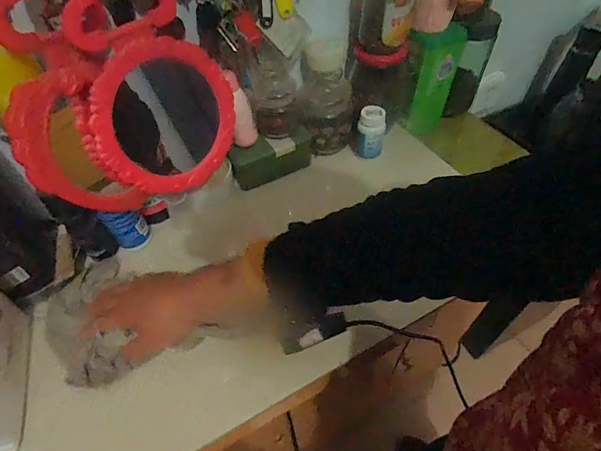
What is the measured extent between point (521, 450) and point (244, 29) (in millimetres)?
492

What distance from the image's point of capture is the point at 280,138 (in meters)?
0.58

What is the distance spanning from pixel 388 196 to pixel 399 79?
0.34 metres

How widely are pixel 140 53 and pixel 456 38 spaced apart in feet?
1.54

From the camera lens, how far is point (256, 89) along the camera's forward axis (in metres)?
0.53

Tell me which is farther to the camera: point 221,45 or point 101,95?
point 221,45

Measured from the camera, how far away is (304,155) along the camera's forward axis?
0.62 m

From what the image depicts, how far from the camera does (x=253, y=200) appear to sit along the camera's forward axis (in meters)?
0.61

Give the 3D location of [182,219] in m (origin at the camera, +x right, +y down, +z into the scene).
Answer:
(-0.174, -0.009, 0.557)

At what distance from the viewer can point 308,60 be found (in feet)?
1.77

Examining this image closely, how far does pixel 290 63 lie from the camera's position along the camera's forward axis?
53.5 centimetres

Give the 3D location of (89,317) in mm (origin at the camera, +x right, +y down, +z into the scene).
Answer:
(-245, 107, 439)

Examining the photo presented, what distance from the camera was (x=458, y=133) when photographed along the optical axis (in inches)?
30.20

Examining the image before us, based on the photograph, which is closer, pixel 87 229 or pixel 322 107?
pixel 87 229

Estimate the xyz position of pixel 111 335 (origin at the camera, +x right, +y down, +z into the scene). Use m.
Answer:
(-0.205, 0.119, 0.411)

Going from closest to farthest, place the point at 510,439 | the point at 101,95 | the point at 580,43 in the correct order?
the point at 510,439 < the point at 101,95 < the point at 580,43

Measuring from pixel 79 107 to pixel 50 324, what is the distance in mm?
257

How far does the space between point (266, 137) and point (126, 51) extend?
0.724 ft

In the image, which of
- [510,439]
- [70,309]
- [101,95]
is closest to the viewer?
[510,439]

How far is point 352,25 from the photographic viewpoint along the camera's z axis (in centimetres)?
53.4

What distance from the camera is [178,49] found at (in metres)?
0.45

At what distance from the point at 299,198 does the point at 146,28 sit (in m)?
0.33

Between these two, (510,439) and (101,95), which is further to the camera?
(101,95)
